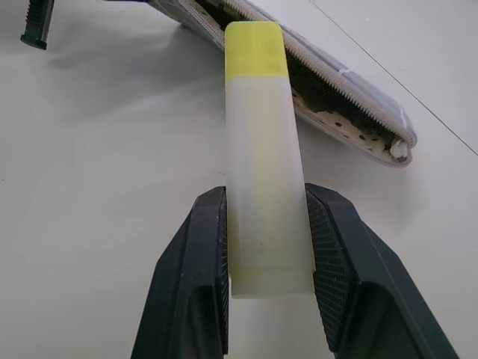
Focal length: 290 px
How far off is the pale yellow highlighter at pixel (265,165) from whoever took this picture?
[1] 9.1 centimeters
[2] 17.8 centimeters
[1]
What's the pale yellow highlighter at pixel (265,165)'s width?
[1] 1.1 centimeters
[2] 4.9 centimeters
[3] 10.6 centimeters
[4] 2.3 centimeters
[4]
